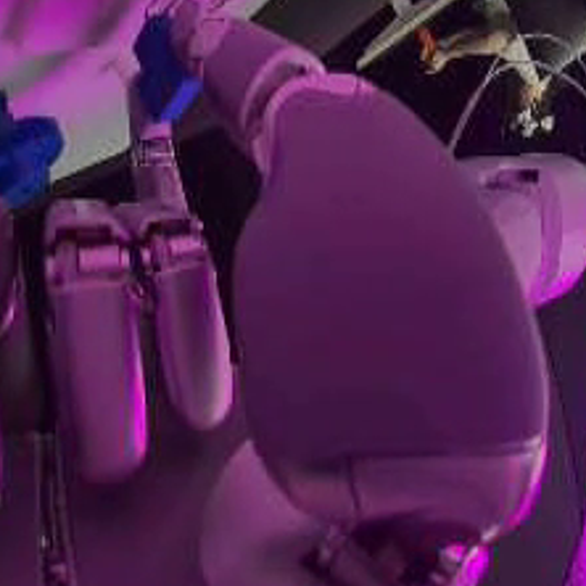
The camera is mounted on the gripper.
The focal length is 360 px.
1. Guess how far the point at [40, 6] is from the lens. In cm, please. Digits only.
6.7
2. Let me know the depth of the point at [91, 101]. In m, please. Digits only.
0.159
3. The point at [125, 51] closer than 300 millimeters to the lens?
Yep
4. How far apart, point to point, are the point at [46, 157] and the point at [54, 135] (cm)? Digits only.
1.0
